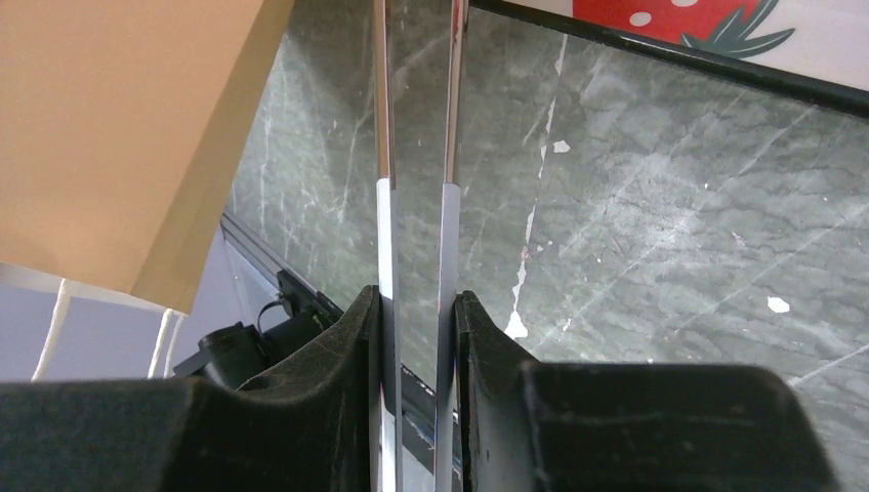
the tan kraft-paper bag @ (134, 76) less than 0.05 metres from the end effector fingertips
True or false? false
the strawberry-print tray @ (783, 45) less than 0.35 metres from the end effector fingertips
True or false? true
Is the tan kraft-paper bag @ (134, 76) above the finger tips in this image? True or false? true
